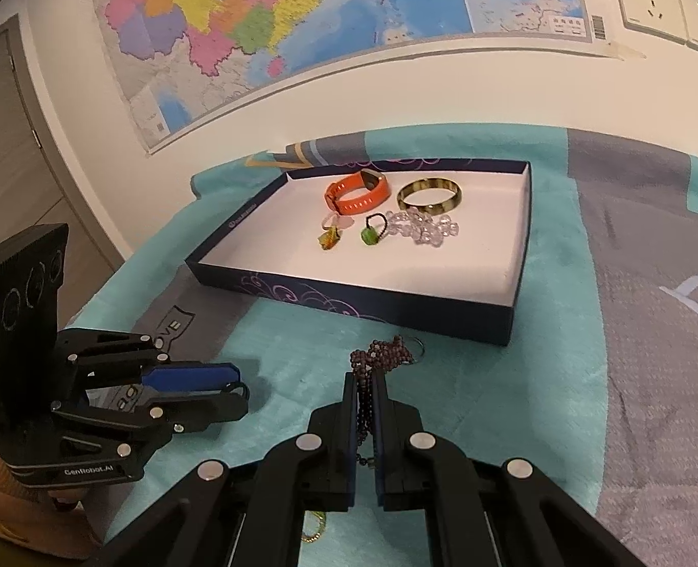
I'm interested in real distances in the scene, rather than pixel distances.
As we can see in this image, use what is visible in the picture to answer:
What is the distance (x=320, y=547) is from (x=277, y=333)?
147 millimetres

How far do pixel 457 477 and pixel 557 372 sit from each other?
0.354 ft

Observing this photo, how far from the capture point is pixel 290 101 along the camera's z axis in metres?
0.41

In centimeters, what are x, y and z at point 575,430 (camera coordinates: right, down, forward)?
(10.5, 6.7, 10.6)

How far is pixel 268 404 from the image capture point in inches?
6.90

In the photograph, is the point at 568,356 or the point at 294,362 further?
the point at 294,362

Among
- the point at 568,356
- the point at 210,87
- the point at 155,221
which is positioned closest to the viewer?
the point at 568,356

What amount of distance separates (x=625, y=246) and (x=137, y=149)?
1.02m

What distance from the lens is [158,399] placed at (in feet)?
0.43

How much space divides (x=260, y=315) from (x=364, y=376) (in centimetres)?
14.3

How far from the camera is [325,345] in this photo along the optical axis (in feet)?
0.65

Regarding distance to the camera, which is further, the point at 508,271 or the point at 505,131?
the point at 505,131

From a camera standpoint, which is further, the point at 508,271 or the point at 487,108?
the point at 487,108

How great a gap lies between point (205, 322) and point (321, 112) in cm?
33.1

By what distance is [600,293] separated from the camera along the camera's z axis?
0.15 metres

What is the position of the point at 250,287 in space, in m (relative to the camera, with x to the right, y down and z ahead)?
(-0.082, 0.003, 0.252)

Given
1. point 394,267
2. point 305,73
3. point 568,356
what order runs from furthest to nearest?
point 305,73, point 394,267, point 568,356

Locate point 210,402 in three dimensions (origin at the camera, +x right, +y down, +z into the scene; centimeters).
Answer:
(-7.2, 6.0, 14.2)

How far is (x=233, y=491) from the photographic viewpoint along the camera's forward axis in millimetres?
64

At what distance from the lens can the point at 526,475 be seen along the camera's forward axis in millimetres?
57

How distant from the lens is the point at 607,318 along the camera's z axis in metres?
0.14

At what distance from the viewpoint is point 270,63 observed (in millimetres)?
375
